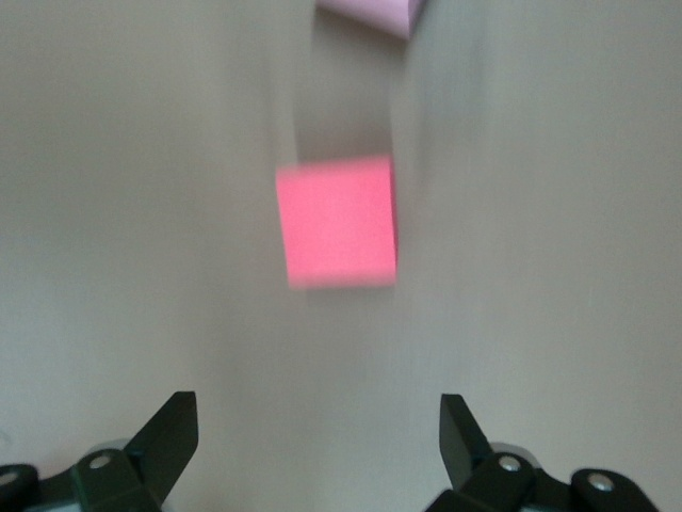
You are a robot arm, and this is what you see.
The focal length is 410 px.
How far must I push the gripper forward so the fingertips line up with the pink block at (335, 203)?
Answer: 6.5 centimeters from the fingertips.
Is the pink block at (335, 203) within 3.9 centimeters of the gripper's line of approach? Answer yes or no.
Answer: no
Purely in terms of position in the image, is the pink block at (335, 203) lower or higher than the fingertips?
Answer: In the image, the pink block at (335, 203) appears higher than the fingertips.
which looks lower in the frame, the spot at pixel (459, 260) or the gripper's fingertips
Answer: In the frame, the gripper's fingertips appear lower than the spot at pixel (459, 260).
